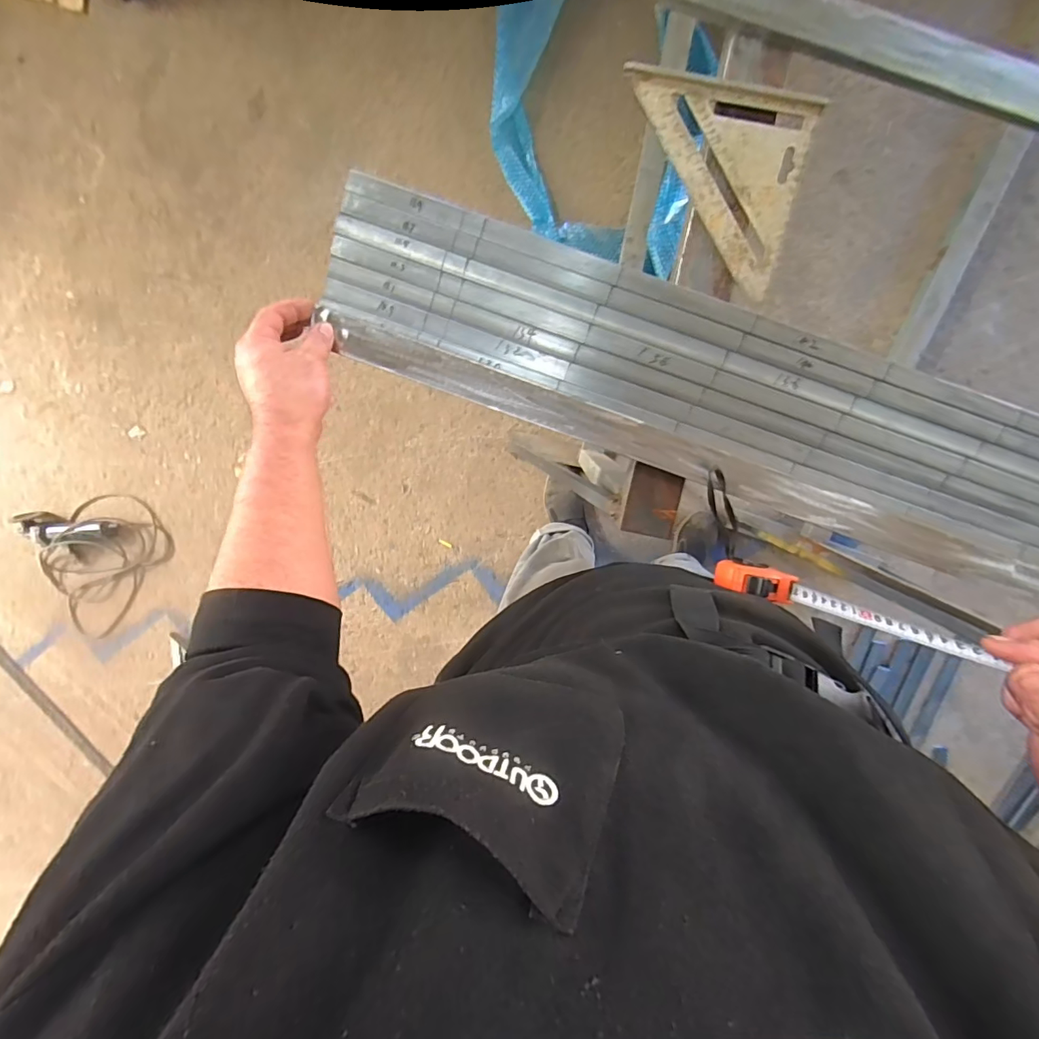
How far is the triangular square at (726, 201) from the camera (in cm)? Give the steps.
Edge pixels: (814, 95), (750, 300)
Physical span ~ 20.1 cm
Span in pixels = sqrt((814 - 750)**2 + (300 - 95)**2) = 215 px
Focal length ~ 490 px
Distance from the camera = focal length * physical span / span in pixels = 490 * 20.1 / 215 = 45.8 cm
